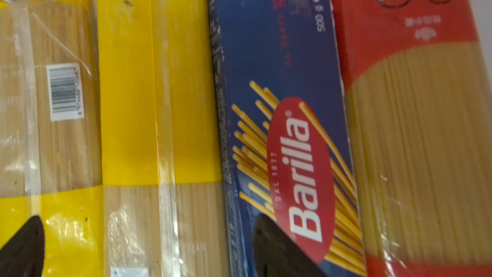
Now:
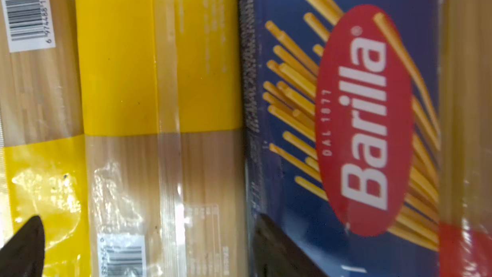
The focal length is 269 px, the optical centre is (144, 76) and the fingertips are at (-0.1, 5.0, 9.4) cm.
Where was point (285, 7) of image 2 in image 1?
[243, 95]
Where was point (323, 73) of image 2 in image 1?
[270, 141]
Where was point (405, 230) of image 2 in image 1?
[336, 258]
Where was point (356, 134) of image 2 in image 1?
[296, 185]
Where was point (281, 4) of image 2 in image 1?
[240, 94]
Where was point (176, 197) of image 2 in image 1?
[173, 236]
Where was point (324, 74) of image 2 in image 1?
[271, 141]
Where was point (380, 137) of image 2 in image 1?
[311, 187]
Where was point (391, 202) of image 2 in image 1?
[324, 236]
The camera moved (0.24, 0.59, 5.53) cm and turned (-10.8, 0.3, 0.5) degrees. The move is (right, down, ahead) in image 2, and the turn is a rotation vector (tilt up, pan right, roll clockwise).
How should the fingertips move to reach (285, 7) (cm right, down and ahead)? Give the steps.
Same point in image 1: (243, 95)
Lens distortion: small
Without the rotation = (243, 95) rotated by (10.8, -0.3, -0.5) degrees = (242, 43)
Disparity in x = 242 − 285 = -43 px
Pixels from centre = 242 − 144 = 98 px
Depth = (focal length × move right − pixels from centre × move ahead) ÷ disparity = (269 × 0.24 − 98 × 5.53) ÷ (-43) = (64.56 − 541.94) ÷ (-43) = -477.38 ÷ (-43) = 11.1 cm
Right of the camera ≈ 5.9 cm
Down from the camera ≈ -2.7 cm
From the fingertips = (right, down, depth) − fingertips = (5.9, -2.7, 11.1) − (-0.1, 5.0, 9.4) = (6.0, -7.7, 1.7) cm
Between the fingers? no
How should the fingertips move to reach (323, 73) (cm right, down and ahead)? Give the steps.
Same point in image 1: (270, 141)
Lens distortion: small
Without the rotation = (270, 141) rotated by (10.8, -0.3, -0.5) degrees = (265, 88)
Disparity in x = 265 − 323 = -58 px
Pixels from centre = 265 − 144 = 121 px
Depth = (focal length × move right − pixels from centre × move ahead) ÷ disparity = (269 × 0.24 − 121 × 5.53) ÷ (-58) = (64.56 − 669.13) ÷ (-58) = -604.57 ÷ (-58) = 10.4 cm
Right of the camera = (x − centre x) × depth ÷ focal length = (323 − 144) × 10.4 ÷ 269 = 6.9 cm
Down from the camera = (y − centre y) × depth ÷ focal length = (73 − 76) × 10.4 ÷ 269 = -0.1 cm
From the fingertips = (right, down, depth) − fingertips = (6.9, -0.1, 10.4) − (-0.1, 5.0, 9.4) = (7.0, -5.1, 1.0) cm
Between the fingers? no
